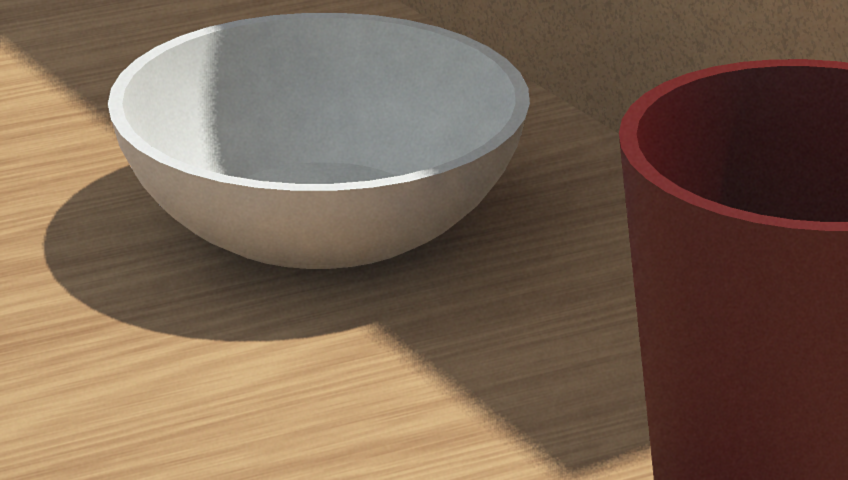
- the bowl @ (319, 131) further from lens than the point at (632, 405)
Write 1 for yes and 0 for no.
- 1
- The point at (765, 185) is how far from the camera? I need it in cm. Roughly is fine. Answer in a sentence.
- It's roughly 51 centimetres from the lens.
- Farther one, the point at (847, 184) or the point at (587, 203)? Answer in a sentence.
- It would be the point at (587, 203).
